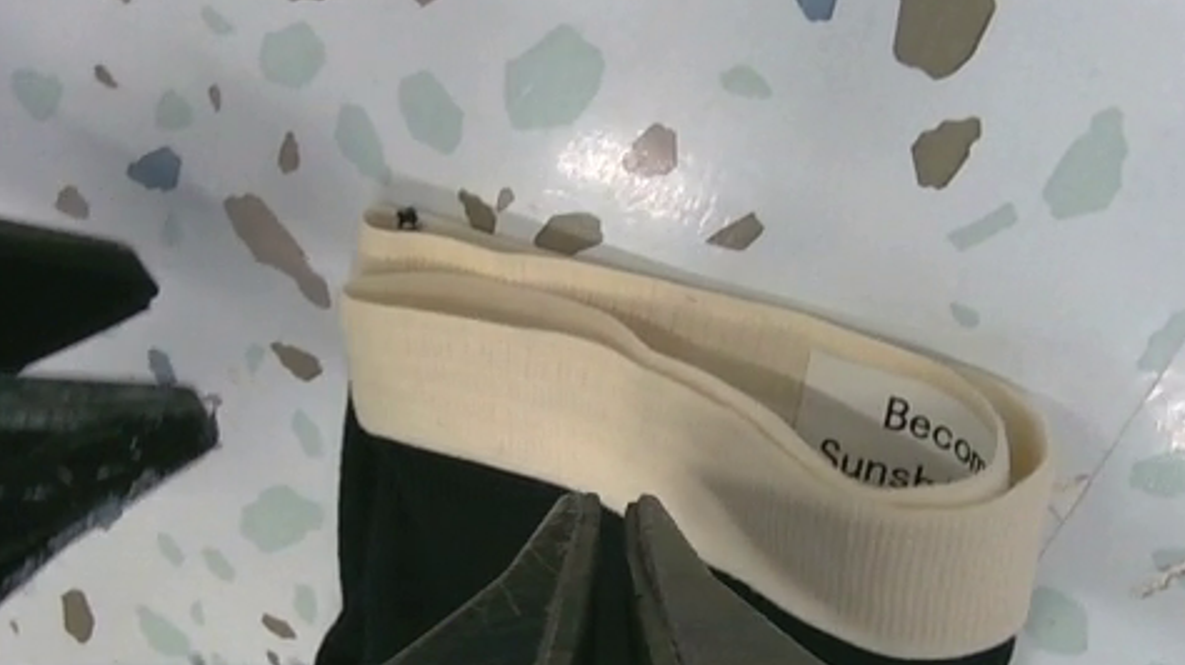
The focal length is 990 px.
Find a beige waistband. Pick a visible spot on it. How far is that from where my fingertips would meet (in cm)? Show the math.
Where the fingertips would meet: pixel (608, 514), depth ≈ 14.9 cm
Beige waistband: pixel (573, 373), depth ≈ 17.3 cm
Ahead = object depth - fingertip depth = 17.3 - 14.9 = 2.4 cm
Right of the fingertips ≈ -0.6 cm
Down from the fingertips ≈ -2.2 cm
Total distance = √(ahead² + right² + down²) = √(2.4² + (-0.6)² + (-2.2)²) = 3.3 cm
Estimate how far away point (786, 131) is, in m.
0.163
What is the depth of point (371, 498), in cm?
22.1
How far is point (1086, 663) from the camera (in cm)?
18.0
